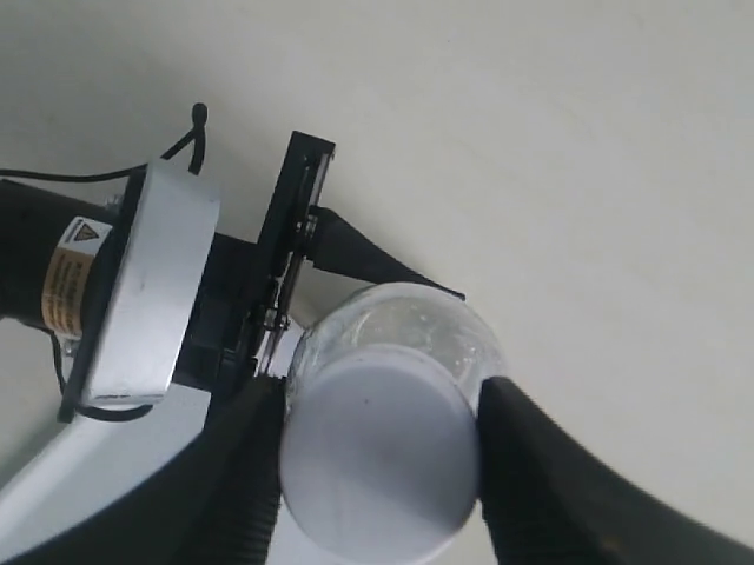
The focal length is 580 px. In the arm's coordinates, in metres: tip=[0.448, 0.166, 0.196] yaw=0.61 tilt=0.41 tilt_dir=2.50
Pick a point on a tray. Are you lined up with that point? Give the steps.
Tray: at (71, 494)
Going straight down, the gripper lands at: (421, 327)
Gap right in the image ≈ -0.209 m
Gap up in the image ≈ -0.105 m
Image right, in the arm's axes = (cos(yaw), sin(yaw)) = (cos(0.61), sin(0.61)) = (0.820, 0.573)
Image up, in the arm's axes = (-sin(yaw), cos(yaw)) = (-0.573, 0.820)
Move = gap right × image right + gap up × image up = -0.209 × (0.820, 0.573) + (-0.105) × (-0.573, 0.820) = (-0.111, -0.206) m
Goal = tip + move = (0.448, 0.166) + (-0.111, -0.206) = (0.337, -0.040) m
Length of the move = √((-0.111)² + (-0.206)²) = 0.234 m
Lined up (within 0.02 m)? 0.234 ≥ 0.02, so no
